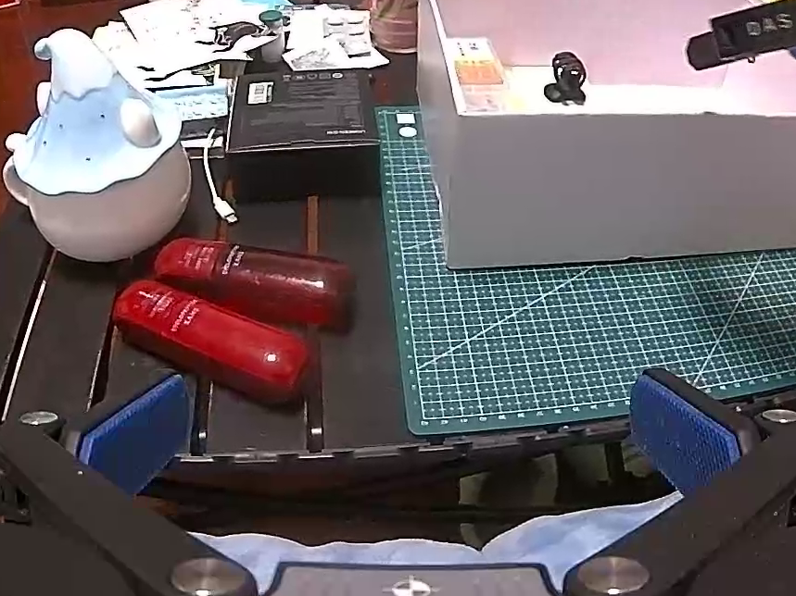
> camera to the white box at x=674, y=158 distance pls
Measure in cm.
37.7 cm
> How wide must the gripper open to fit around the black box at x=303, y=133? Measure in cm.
9.9 cm
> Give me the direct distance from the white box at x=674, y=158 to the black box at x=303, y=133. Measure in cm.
23.7 cm
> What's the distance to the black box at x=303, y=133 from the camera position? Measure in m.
0.454 m
